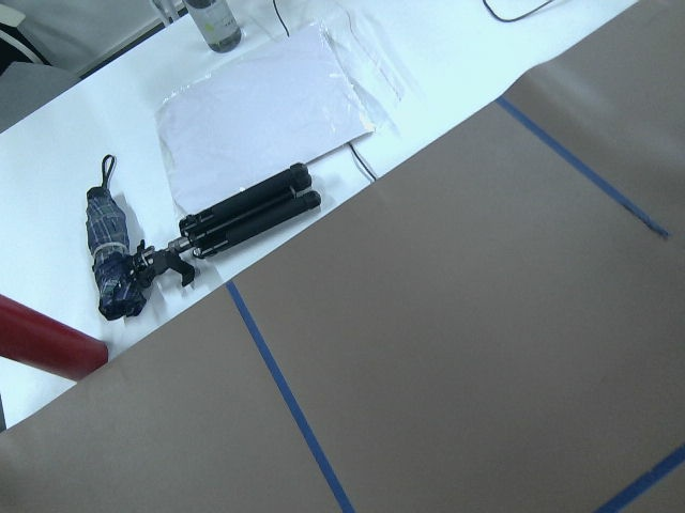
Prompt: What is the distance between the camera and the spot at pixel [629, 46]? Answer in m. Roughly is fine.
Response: Approx. 0.61 m.

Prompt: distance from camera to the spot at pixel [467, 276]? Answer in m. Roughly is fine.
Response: Approx. 0.53 m.

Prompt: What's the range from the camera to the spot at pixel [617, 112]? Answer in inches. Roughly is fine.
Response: Approx. 22 in.

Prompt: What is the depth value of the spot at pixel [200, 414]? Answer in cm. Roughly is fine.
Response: Approx. 53 cm.

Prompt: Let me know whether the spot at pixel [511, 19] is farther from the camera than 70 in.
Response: No.

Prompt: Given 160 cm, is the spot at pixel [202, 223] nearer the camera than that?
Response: Yes.

